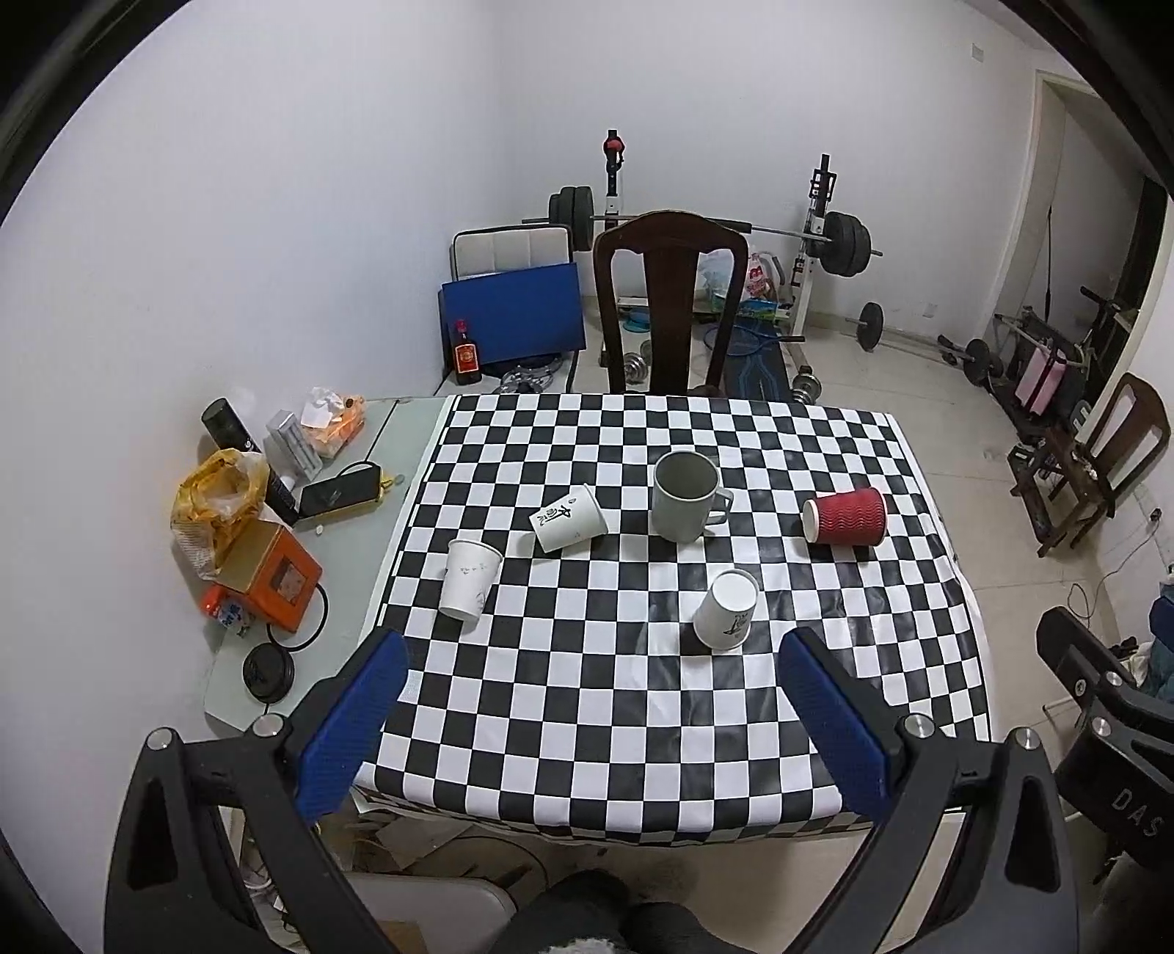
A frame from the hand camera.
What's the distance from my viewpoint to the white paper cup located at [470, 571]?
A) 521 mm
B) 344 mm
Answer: A
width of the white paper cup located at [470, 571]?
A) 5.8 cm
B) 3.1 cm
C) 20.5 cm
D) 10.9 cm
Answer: A
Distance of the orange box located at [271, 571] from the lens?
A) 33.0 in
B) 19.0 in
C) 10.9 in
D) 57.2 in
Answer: B
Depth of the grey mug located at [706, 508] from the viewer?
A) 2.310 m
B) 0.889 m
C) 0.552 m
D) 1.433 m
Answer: C
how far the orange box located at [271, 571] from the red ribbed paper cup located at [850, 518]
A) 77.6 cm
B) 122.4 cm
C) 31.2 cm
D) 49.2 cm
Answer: A
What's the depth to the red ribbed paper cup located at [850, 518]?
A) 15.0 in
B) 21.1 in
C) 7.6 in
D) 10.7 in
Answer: B
